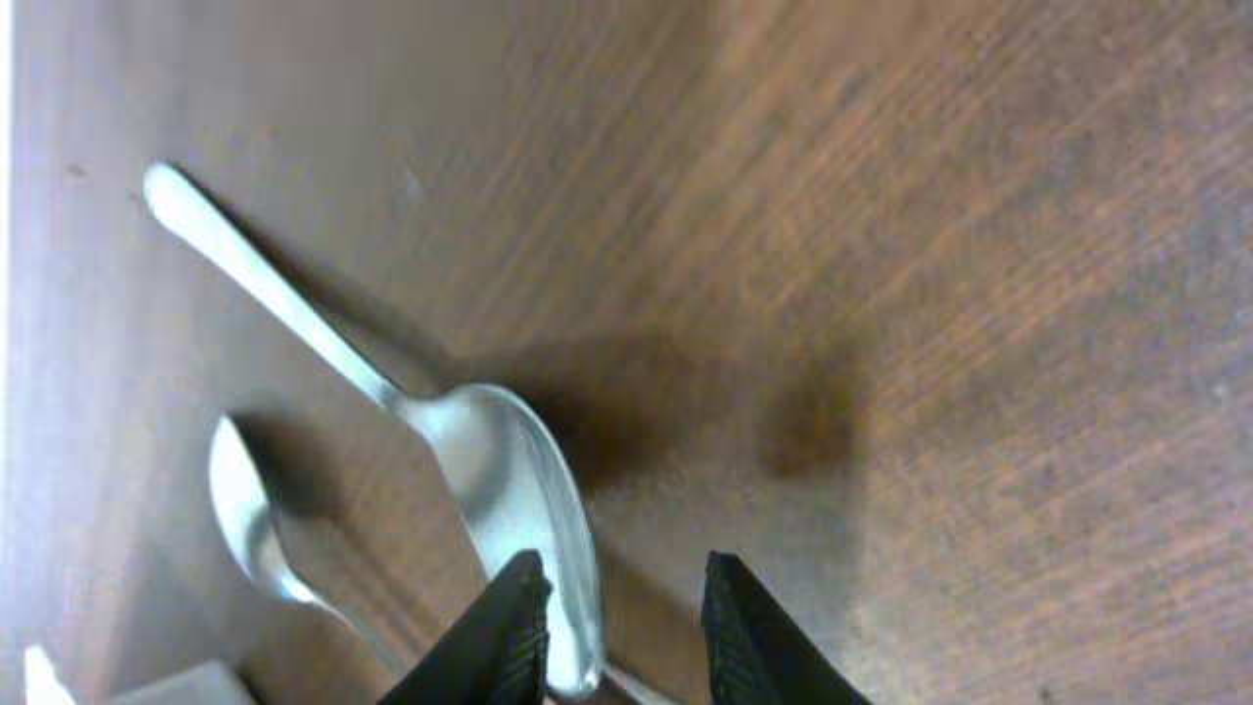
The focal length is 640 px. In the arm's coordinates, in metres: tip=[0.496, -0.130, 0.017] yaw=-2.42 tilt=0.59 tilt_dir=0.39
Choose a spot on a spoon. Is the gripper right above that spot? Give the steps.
Spoon: pixel (513, 488)
Going straight down, the gripper lands at: (691, 516)
Gap right in the image ≈ -0.038 m
Gap up in the image ≈ -0.002 m
Image right, in the arm's axes = (cos(yaw), sin(yaw)) = (cos(-2.42), sin(-2.42)) = (-0.751, -0.661)
Image up, in the arm's axes = (-sin(yaw), cos(yaw)) = (0.661, -0.751)
Move = gap right · image right + gap up · image up = -0.038 · (-0.751, -0.661) + (-0.002) · (0.661, -0.751) = (0.027, 0.027) m
New position = tip + move = (0.496, -0.130) + (0.027, 0.027) = (0.523, -0.103) m
Length of the move = √(0.027² + 0.027²) = 0.038 m
Lined up (within 0.02 m)? 0.038 ≥ 0.02, so no
